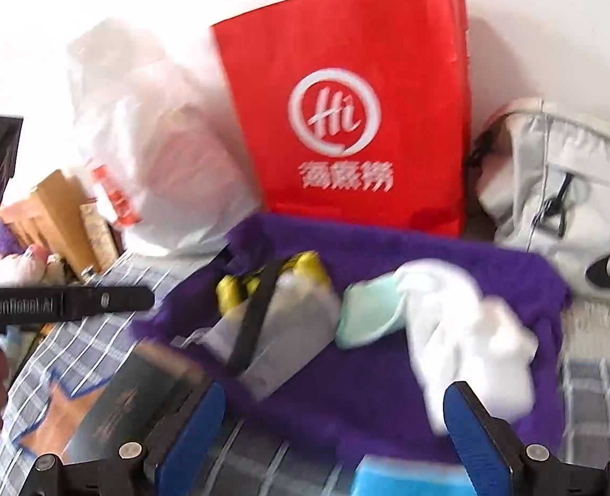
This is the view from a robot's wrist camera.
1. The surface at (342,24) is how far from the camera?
8.9 in.
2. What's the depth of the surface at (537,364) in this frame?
7.0 in.
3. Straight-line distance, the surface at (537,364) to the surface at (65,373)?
19.3 in.
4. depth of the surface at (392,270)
12.5 in.
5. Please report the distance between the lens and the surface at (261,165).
14.3 in.
